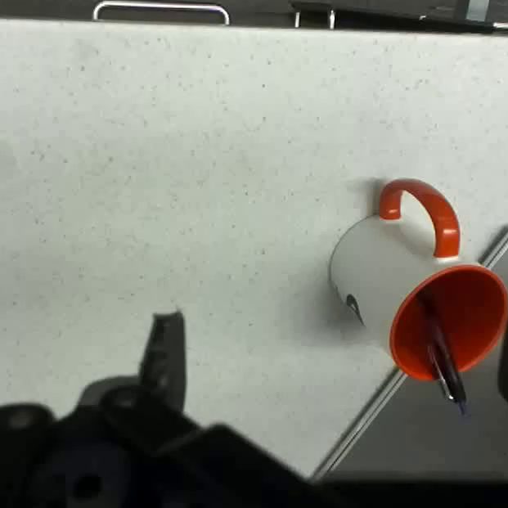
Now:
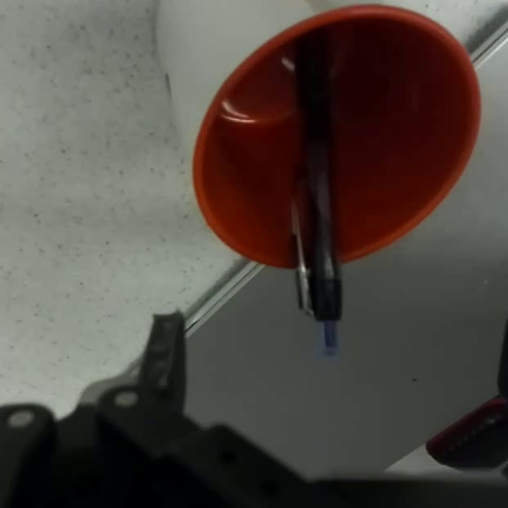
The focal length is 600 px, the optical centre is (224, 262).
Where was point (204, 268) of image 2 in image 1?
[358, 395]
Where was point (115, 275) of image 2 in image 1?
[308, 407]
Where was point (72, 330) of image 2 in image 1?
[281, 448]
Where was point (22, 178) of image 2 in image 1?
[261, 357]
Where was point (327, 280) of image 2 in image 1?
[455, 382]
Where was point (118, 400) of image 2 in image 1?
on the gripper
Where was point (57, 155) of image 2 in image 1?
[280, 341]
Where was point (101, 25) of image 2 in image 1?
[304, 274]
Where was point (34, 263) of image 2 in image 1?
[263, 406]
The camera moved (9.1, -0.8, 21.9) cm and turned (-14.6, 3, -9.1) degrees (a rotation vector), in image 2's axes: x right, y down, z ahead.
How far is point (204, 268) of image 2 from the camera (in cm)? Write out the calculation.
In image 1: (358, 395)
Lens distortion: small
With the camera's turn undone = (358, 395) rotated by (14.6, -3, 9.1) degrees = (312, 256)
Shift in x = 312 - 204 = 108 px
Pixels from centre = 312 - 224 = 88 px
Depth = (focal length * move right - pixels from centre * move ahead) / shift = (600 * 9.1 - 88 * 21.9) / 108 = (5460 - 1927.2) / 108 = 3532.8 / 108 = 32.7 cm
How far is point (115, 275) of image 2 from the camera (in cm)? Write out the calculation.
In image 1: (308, 407)
Lens distortion: small
With the camera's turn undone = (308, 407) rotated by (14.6, -3, 9.1) degrees = (263, 260)
Shift in x = 263 - 115 = 148 px
Pixels from centre = 263 - 224 = 39 px
Depth = (focal length * move right - pixels from centre * move ahead) / shift = (600 * 9.1 - 39 * 21.9) / 148 = (5460 - 854.1) / 148 = 4605.9 / 148 = 31.1 cm
